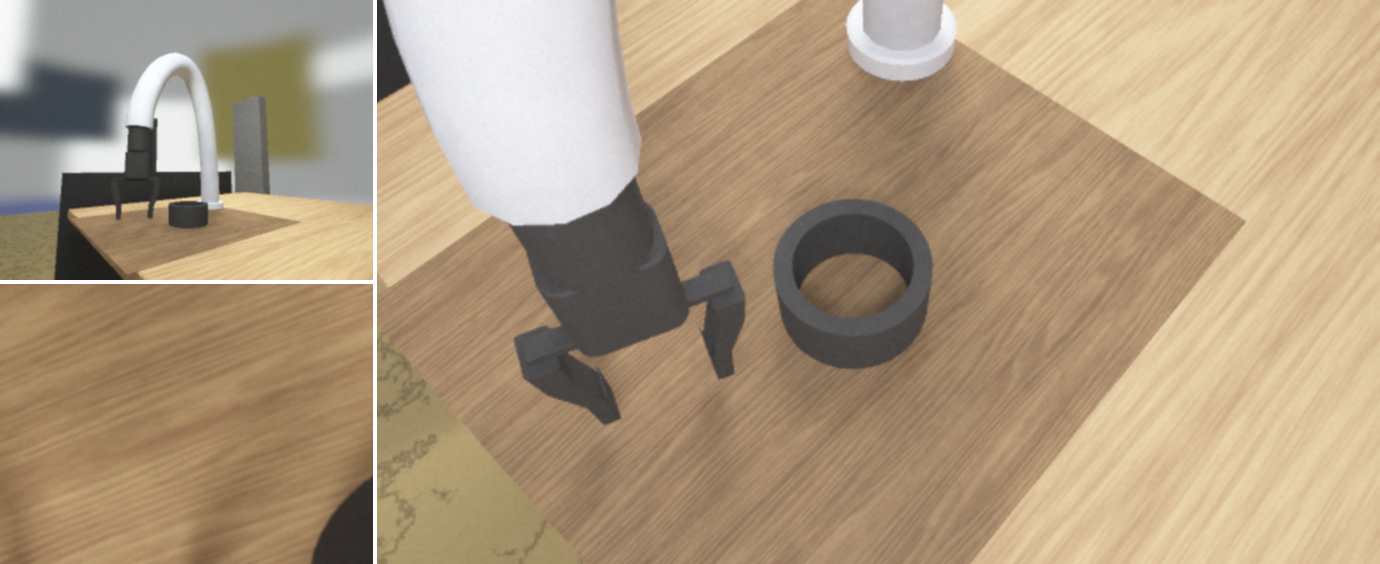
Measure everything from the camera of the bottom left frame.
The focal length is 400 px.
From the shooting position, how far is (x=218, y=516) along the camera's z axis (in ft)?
0.53

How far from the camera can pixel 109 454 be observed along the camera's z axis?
14.7 centimetres

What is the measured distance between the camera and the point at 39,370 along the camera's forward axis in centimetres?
13.5

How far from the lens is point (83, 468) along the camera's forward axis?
5.76 inches

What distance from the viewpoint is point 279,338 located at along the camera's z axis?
0.484ft

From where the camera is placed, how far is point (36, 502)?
0.480 feet

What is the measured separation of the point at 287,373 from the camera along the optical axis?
0.15 meters

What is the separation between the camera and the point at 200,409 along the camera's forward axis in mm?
149
